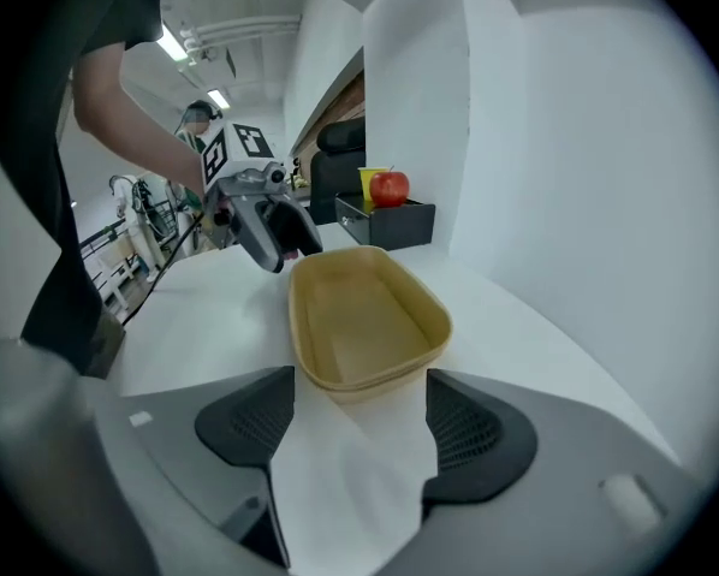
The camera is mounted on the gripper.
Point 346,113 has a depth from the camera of 0.89 m.
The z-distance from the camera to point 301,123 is 1.62 m.
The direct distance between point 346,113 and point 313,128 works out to 1.18 m.
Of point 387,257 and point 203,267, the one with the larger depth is point 203,267.
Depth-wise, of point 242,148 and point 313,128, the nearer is point 242,148.
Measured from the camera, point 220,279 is 0.29 m away.
